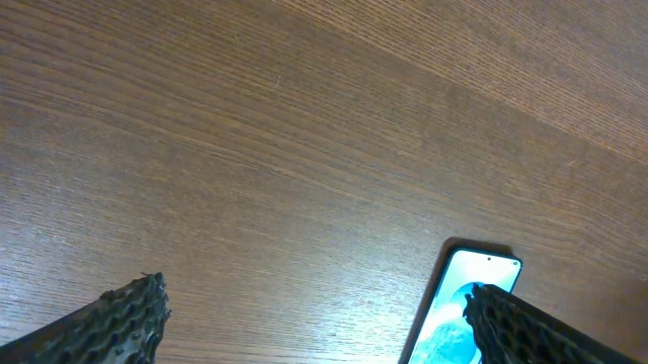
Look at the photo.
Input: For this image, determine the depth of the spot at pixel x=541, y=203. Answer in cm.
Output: 29.4 cm.
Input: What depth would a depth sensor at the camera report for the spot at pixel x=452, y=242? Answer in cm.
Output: 28.2 cm.
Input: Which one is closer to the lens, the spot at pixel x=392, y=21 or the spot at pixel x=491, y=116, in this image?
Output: The spot at pixel x=392, y=21.
